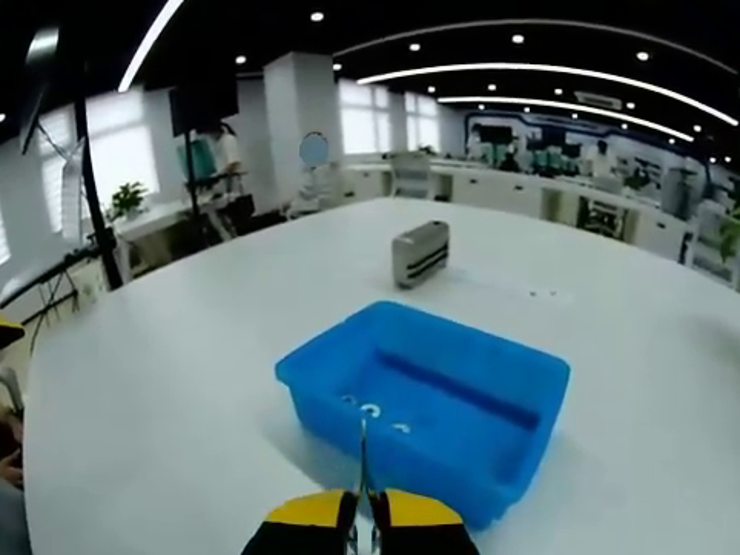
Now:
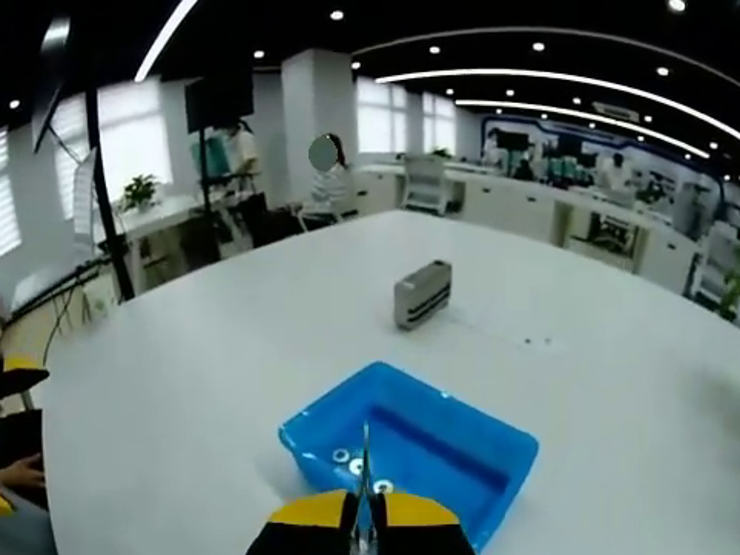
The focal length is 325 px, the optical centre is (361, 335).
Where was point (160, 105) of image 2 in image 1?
[144, 114]
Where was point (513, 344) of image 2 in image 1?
[518, 296]
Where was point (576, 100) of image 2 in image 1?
[558, 91]
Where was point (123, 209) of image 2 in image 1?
[112, 217]
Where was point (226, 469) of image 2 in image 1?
[217, 430]
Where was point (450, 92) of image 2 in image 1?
[432, 90]
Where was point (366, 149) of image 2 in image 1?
[351, 150]
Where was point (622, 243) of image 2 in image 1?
[611, 229]
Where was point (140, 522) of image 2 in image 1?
[118, 494]
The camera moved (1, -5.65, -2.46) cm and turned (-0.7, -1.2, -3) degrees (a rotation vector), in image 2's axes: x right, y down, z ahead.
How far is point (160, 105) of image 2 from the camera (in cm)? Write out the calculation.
Same point in image 1: (144, 114)
Lens distortion: too large to triangulate
Depth by eye ≈ 274.5 cm
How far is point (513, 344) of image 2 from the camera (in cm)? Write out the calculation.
Same point in image 1: (518, 296)
Lens distortion: too large to triangulate
Depth by eye ≈ 41.1 cm
